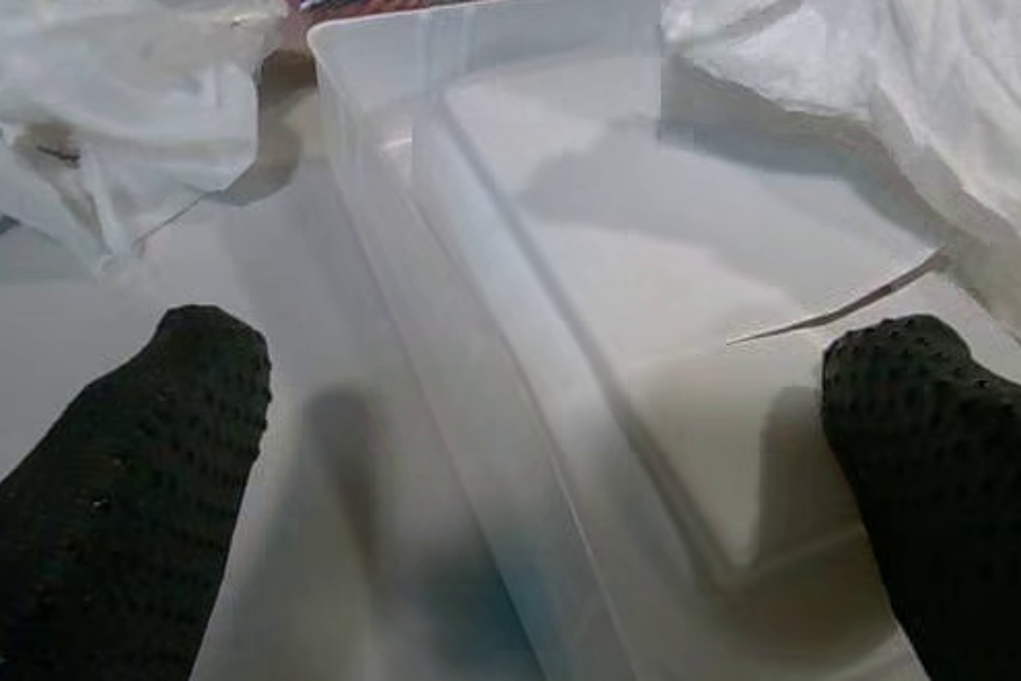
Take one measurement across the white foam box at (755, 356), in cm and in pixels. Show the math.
Actual span ~ 7.5 cm
Opposite edges: (463, 479), (943, 278)
Span in the image = sqrt((943 - 463)**2 + (479 - 278)**2) = 520 px
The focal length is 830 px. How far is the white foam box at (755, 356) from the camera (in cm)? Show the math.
Depth = focal length * actual span / span in the image = 830 * 7.5 / 520 = 12.0 cm
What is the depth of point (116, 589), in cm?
6.4
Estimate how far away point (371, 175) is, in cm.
14.4
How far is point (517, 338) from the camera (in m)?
0.108
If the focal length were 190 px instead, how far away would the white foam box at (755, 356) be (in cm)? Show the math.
Depth = focal length * actual span / span in the image = 190 * 7.5 / 520 = 2.7 cm
